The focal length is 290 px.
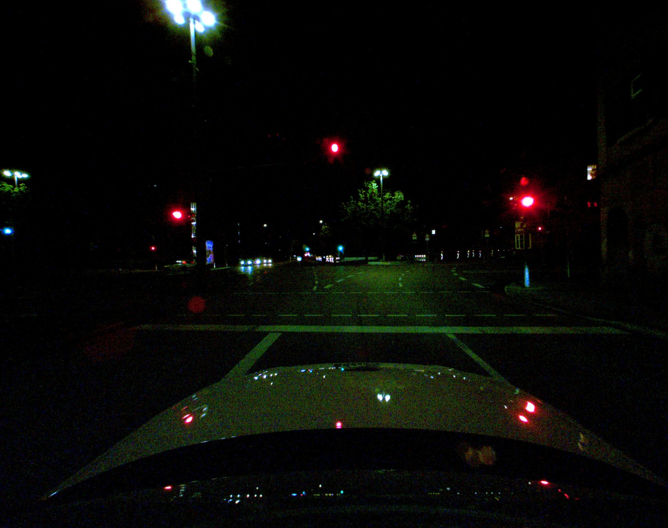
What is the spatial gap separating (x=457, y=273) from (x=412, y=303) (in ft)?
35.9

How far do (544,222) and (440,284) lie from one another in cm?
2182

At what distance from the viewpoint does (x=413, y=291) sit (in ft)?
36.7

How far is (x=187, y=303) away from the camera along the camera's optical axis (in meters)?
10.0

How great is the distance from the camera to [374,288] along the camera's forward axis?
1228 cm

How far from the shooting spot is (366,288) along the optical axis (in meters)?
12.5

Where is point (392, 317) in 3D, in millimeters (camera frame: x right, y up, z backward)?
(1382, -1247, -6812)

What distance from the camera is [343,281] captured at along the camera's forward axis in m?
16.5

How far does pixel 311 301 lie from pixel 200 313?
127 inches

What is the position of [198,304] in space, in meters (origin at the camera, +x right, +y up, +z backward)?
(-4.43, -1.30, -9.84)

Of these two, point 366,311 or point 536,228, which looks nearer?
point 366,311

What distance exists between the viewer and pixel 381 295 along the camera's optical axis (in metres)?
10.4

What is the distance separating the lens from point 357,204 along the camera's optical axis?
130ft

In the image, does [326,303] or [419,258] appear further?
[419,258]

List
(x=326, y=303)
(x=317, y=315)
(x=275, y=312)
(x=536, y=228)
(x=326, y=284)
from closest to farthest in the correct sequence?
(x=317, y=315), (x=275, y=312), (x=326, y=303), (x=326, y=284), (x=536, y=228)

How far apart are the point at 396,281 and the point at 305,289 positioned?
5.01 m

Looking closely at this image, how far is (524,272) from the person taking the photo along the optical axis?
1696 centimetres

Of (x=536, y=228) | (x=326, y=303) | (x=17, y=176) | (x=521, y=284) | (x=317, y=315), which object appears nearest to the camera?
(x=317, y=315)

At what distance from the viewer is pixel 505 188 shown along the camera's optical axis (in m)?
10.6

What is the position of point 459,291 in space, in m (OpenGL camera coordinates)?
(4.75, -1.03, -10.66)

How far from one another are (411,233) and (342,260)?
507 inches

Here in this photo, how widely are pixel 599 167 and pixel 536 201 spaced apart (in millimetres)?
21301

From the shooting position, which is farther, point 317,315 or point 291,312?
point 291,312
